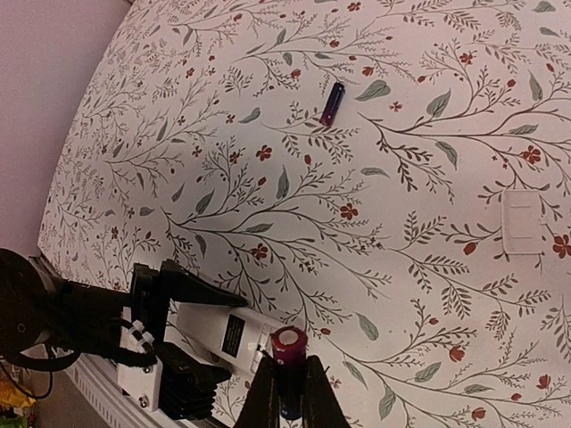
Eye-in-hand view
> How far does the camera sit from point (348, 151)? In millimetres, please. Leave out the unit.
257
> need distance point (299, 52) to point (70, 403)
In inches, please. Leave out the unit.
26.9
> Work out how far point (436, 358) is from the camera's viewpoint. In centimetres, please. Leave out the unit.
19.1
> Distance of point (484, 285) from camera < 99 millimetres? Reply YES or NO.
NO
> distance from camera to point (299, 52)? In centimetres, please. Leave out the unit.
30.4
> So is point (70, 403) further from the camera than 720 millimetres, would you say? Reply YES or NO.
NO
